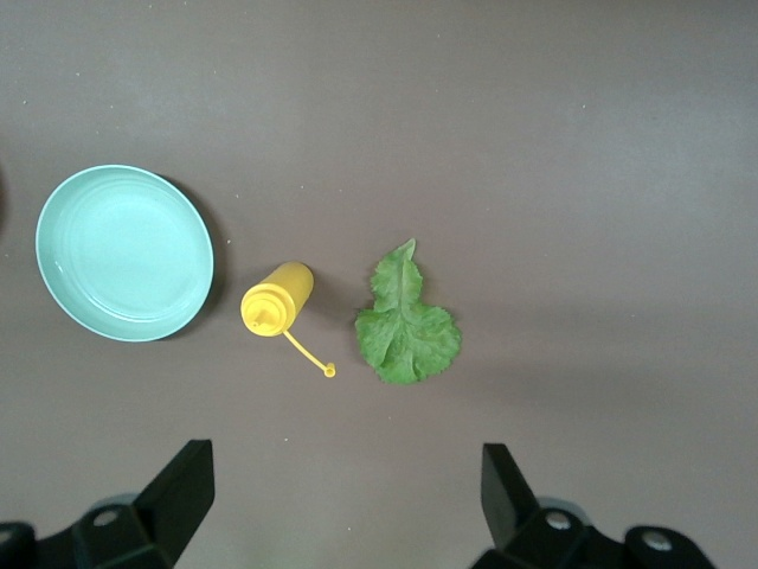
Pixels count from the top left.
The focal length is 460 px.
### Would the mint green plate at [124, 251] be on the left or right hand side of a person facing the camera head-on?
right

### As a diptych made by cutting this image in two, which panel omits the mint green plate at [124, 251], left or right?
right

